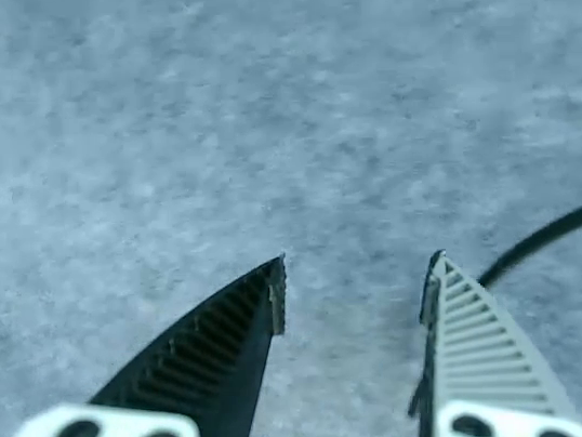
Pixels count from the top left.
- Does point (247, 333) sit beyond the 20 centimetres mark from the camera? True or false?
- false
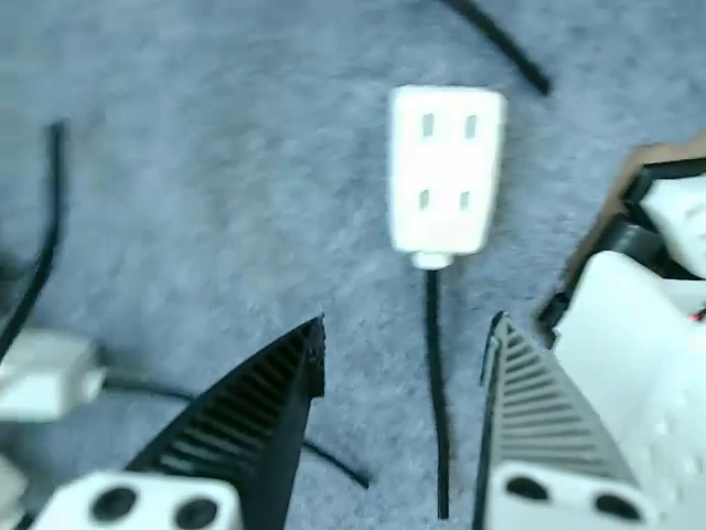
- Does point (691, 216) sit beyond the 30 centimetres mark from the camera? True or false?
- false
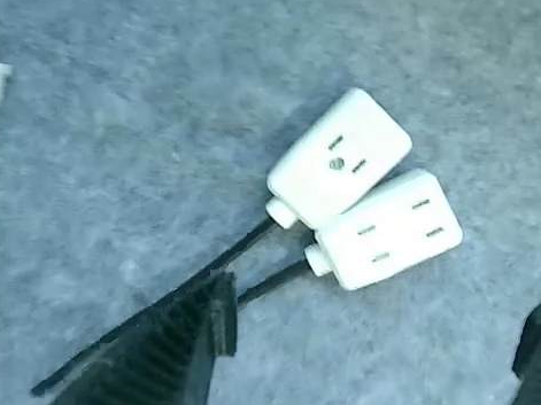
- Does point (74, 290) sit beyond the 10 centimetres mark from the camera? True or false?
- true
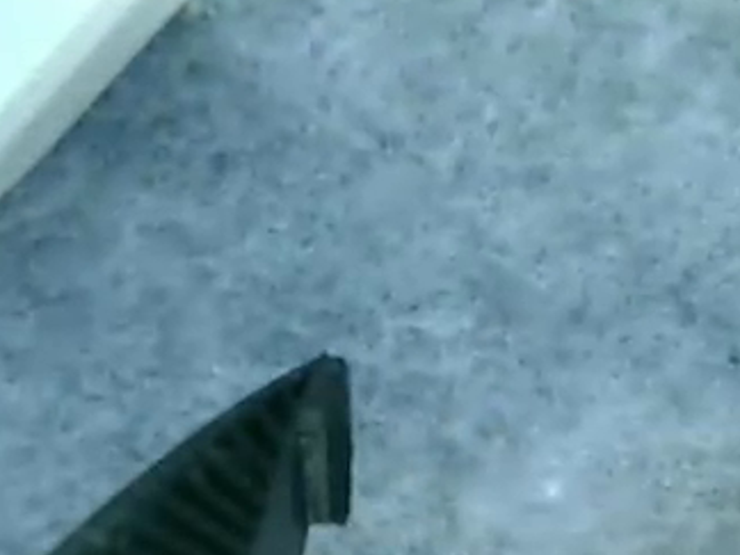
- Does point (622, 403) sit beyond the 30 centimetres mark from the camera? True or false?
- false
